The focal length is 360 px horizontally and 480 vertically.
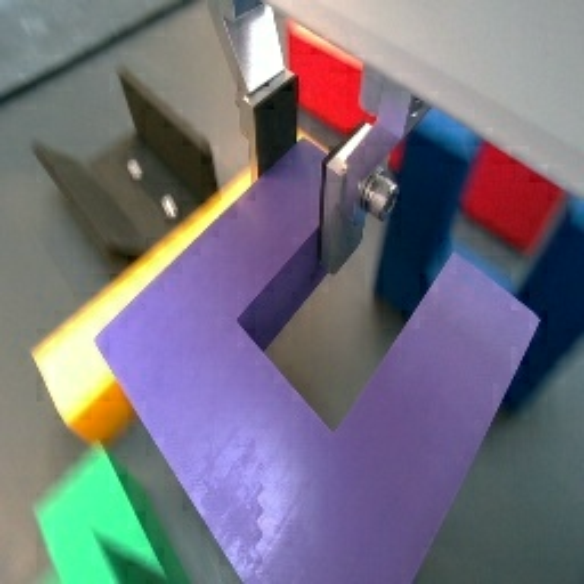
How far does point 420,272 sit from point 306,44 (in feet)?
0.62

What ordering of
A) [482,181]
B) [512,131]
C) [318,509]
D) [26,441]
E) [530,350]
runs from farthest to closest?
[482,181]
[26,441]
[530,350]
[318,509]
[512,131]

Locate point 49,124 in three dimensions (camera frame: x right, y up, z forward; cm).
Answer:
(-23.6, 12.5, 35.1)

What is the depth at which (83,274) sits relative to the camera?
0.26 m

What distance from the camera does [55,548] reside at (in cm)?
13.8

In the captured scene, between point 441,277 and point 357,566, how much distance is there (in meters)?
0.08

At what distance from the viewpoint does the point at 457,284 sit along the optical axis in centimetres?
12.5

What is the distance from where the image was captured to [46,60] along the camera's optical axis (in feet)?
1.26

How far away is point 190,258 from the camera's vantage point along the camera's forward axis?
0.430ft

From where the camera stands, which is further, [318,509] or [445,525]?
[445,525]

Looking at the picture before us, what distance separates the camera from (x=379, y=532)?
0.304 feet

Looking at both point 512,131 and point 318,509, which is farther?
point 318,509

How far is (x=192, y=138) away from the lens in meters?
0.25

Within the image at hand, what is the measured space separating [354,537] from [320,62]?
11.20 inches

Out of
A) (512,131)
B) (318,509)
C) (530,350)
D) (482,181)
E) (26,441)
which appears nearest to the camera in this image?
(512,131)

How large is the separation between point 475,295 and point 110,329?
126 millimetres

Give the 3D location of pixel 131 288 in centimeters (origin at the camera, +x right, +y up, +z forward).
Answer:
(-8.9, 0.1, 20.4)

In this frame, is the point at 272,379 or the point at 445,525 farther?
the point at 445,525

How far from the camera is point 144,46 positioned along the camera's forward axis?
0.42m

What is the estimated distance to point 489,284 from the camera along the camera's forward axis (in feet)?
0.41

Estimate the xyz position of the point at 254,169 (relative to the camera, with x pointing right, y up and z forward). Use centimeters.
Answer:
(-1.3, 3.9, 15.2)

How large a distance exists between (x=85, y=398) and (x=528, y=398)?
0.753ft

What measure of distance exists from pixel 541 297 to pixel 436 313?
7.3cm
